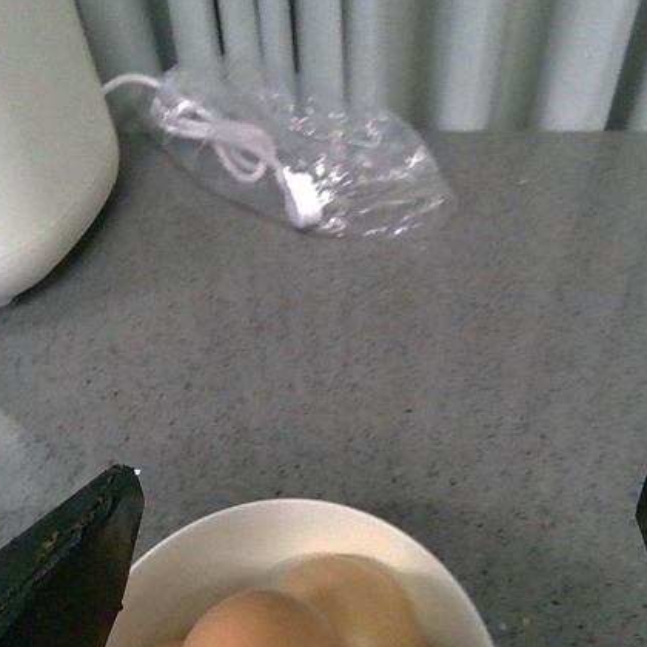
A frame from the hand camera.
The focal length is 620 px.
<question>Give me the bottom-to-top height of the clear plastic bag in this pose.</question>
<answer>approx. 5.8 centimeters</answer>
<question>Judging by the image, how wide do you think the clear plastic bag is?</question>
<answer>approx. 8.9 centimeters</answer>
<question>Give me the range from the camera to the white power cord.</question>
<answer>approx. 43.4 centimeters</answer>
